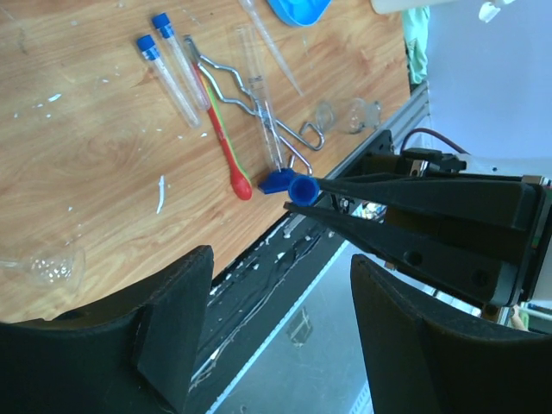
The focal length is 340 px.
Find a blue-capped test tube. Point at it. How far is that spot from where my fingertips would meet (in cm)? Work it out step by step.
Where the fingertips would meet: pixel (279, 252), depth ≈ 14.9 cm
Blue-capped test tube: pixel (147, 45), depth ≈ 26.1 cm
Forward = object depth - fingertip depth = 26.1 - 14.9 = 11.2 cm
Right of the fingertips ≈ -10.5 cm
Down from the fingertips ≈ -14.8 cm
Distance = sqrt(forward^2 + right^2 + down^2) = sqrt(11.2^2 + (-10.5)^2 + (-14.8)^2) = 21.3 cm
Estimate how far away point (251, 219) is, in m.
0.389
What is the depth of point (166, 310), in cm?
9.1
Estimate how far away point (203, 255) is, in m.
0.131
